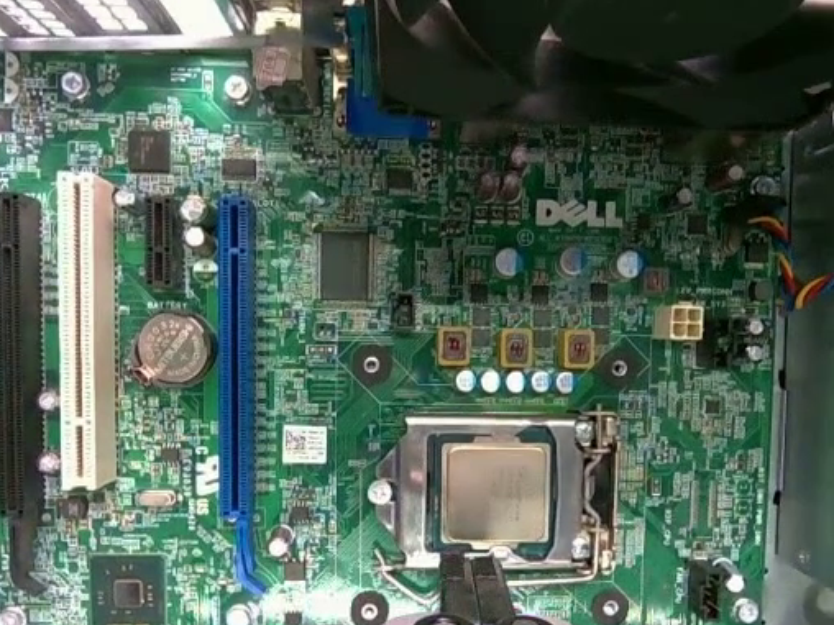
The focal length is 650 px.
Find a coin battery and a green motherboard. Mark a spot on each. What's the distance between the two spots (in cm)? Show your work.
Coin battery: at (173, 345), depth ≈ 18.5 cm
Green motherboard: at (363, 169), depth ≈ 19.1 cm
Offset across the image ≈ 7.5 cm
Depth offset = 19.1 − 18.5 = 0.6 cm
Total distance = √(offset across the image² + depth offset²) = √(7.5² + 0.6²) = 7.5 cm
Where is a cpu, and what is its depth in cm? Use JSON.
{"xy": [496, 492], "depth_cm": 19.3}
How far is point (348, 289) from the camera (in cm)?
19.2
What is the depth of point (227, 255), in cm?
18.0
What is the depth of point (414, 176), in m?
0.19
